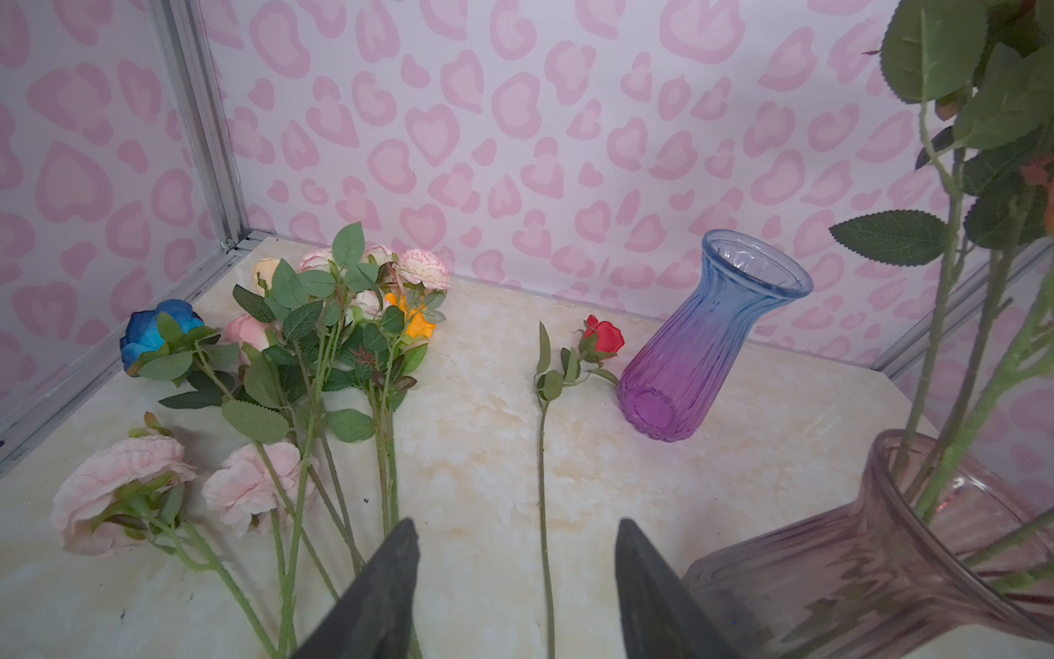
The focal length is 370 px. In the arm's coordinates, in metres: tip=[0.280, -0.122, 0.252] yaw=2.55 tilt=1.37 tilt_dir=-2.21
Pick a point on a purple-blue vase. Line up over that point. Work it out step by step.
Purple-blue vase: pixel (707, 342)
Spot straight below the gripper: below the picture
Error right in the picture ≈ 0.227 m
Error up in the picture ≈ 0.237 m
Picture right, in the arm's axes = (cos(yaw), sin(yaw)) = (cos(2.55), sin(2.55)) = (-0.830, 0.558)
Picture up, in the arm's axes = (-sin(yaw), cos(yaw)) = (-0.558, -0.830)
Move = error right × picture right + error up × picture up = 0.227 × (-0.830, 0.558) + 0.237 × (-0.558, -0.830) = (-0.321, -0.070) m
New position = tip + move = (0.280, -0.122) + (-0.321, -0.070) = (-0.041, -0.192) m
Distance to move = √((-0.321)² + (-0.070)²) = 0.329 m
Lined up before moving (within 0.02 m)? 0.329 ≥ 0.02, so no
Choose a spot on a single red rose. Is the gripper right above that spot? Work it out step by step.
Single red rose: pixel (604, 335)
Spot straight below the gripper: below the picture
Error right in the picture ≈ 0.180 m
Error up in the picture ≈ 0.345 m
Picture right, in the arm's axes = (cos(yaw), sin(yaw)) = (cos(2.55), sin(2.55)) = (-0.830, 0.558)
Picture up, in the arm's axes = (-sin(yaw), cos(yaw)) = (-0.558, -0.830)
Move = error right × picture right + error up × picture up = 0.180 × (-0.830, 0.558) + 0.345 × (-0.558, -0.830) = (-0.342, -0.186) m
New position = tip + move = (0.280, -0.122) + (-0.342, -0.186) = (-0.062, -0.308) m
Distance to move = √((-0.342)² + (-0.186)²) = 0.389 m
Lined up (within 0.02 m)? 0.389 ≥ 0.02, so no
